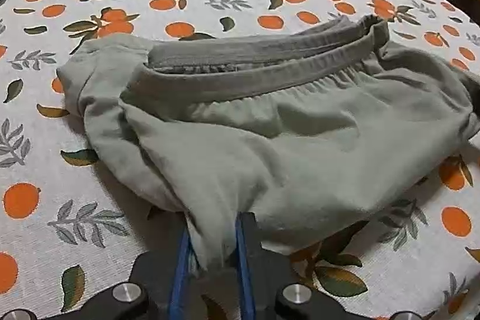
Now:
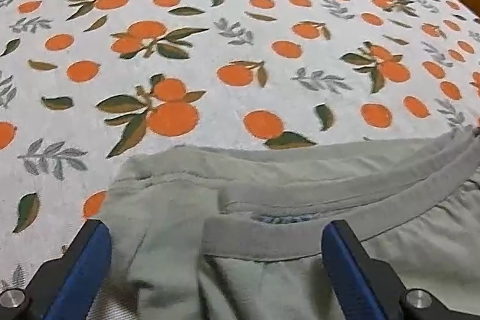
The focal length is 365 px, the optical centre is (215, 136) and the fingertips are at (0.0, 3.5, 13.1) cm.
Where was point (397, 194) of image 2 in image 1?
[286, 63]
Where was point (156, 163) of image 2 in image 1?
[100, 42]
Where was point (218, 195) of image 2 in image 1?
[141, 57]
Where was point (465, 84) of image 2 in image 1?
[362, 4]
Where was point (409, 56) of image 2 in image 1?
out of view
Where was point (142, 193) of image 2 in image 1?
[90, 58]
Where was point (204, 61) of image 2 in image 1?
out of view
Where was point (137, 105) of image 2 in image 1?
[91, 26]
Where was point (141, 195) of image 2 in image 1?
[89, 59]
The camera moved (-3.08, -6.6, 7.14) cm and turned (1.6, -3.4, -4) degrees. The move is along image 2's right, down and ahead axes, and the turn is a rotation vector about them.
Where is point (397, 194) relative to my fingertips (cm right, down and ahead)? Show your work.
Match in image 1: (286, 63)
Lens distortion: too large to triangulate
Estimated depth ≈ 15.3 cm
Right of the camera ≈ 8.5 cm
Down from the camera ≈ 2.7 cm
Offset = (right, down, depth) - fingertips = (8.5, 2.7, 15.3) - (0.0, 3.5, 13.1) = (8.5, -0.8, 2.2) cm
Would the fingertips close on that exact spot? no
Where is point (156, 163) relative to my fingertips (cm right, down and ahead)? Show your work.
Match in image 1: (100, 42)
Lens distortion: small
Corrected for the turn = (100, 42) rotated by (-1.6, 3.4, 4) degrees = (130, 47)
Disparity in y = 47 - 163 = -116 px
Pixels from centre = 47 - 136 = -89 px
Depth = (focal length × move down - pixels from centre × move ahead) / disparity = (365 × (-6.6) - (-89) × 7.14) / (-116) = (-2409 - (-635.46)) / (-116) = -1773.54 / (-116) = 15.3 cm
Right of the camera = (x - centre x) × depth / focal length = (156 - 215) × 15.3 / 365 = -2.5 cm
Down from the camera = (y - centre y) × depth / focal length = (163 - 136) × 15.3 / 365 = 1.1 cm
Offset = (right, down, depth) - fingertips = (-2.5, 1.1, 15.3) - (0.0, 3.5, 13.1) = (-2.5, -2.4, 2.2) cm
Would the fingertips close on that exact spot? no
